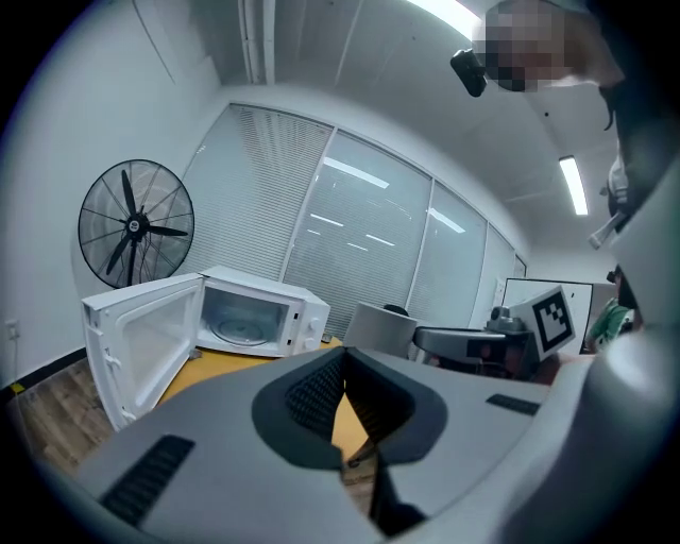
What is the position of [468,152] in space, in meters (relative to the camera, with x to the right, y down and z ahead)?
(1.766, -1.660, 1.587)

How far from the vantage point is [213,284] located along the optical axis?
40.5cm

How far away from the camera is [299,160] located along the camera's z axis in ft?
3.676

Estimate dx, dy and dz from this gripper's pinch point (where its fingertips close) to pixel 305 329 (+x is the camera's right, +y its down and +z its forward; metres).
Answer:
(-0.135, 0.154, 0.426)

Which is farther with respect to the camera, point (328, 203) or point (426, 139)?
point (426, 139)

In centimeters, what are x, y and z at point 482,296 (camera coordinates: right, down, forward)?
(185.3, 34.4, 169.6)

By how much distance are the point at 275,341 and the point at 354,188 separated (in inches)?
47.94

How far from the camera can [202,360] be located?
0.355 meters

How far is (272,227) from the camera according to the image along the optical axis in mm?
1098

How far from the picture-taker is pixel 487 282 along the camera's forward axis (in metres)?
1.711

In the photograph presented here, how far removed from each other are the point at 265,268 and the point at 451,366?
1.175m

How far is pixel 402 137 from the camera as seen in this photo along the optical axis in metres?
1.341

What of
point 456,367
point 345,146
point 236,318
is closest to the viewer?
point 456,367

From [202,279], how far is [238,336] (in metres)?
0.259

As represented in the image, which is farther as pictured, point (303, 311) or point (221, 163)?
point (221, 163)

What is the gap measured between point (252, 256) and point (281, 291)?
702mm

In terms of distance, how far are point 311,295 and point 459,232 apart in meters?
1.781

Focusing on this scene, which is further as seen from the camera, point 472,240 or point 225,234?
point 472,240

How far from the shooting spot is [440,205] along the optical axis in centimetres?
146.7

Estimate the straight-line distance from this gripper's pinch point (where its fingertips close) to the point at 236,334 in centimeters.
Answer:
60.7

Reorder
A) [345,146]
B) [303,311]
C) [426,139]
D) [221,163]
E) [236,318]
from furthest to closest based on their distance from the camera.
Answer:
1. [426,139]
2. [345,146]
3. [221,163]
4. [236,318]
5. [303,311]

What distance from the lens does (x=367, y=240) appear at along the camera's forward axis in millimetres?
1272

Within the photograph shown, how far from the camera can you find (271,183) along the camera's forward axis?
1078 mm

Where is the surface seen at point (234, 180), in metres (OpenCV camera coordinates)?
(-0.826, -0.699, 1.002)

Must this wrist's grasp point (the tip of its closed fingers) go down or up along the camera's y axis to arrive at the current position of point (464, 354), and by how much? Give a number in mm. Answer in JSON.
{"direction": "down", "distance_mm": 36}

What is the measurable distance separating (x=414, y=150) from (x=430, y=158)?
8.76 inches

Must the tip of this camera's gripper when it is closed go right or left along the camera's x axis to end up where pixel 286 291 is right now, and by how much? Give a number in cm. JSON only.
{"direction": "left", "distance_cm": 21.1}
